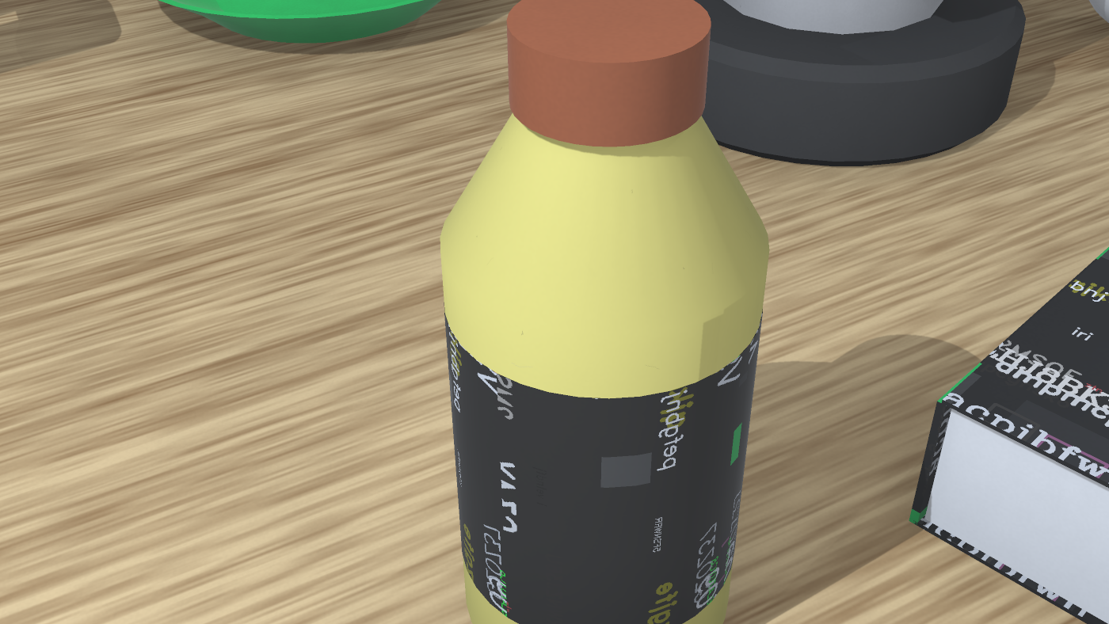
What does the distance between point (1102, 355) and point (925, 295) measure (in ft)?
0.264

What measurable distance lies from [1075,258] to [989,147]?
6.6cm

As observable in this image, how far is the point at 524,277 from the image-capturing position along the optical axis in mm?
182

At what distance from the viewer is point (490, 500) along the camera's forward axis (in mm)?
212

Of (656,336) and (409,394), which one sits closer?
(656,336)

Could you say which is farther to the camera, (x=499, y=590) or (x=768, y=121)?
(x=768, y=121)

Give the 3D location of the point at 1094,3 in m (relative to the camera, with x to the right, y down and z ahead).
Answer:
(0.204, -0.116, 0.461)

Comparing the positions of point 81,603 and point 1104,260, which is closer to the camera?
point 81,603

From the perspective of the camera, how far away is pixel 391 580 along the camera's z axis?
0.254 metres

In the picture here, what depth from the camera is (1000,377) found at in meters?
0.251

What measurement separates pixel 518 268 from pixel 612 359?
0.020 metres

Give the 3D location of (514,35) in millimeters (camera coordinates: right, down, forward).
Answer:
(-6, -40, 175)

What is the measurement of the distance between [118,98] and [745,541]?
0.290m

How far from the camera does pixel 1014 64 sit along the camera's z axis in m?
0.404

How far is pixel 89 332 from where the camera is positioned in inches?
12.73

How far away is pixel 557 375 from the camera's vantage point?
18.6cm

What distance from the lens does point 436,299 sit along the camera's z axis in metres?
0.335
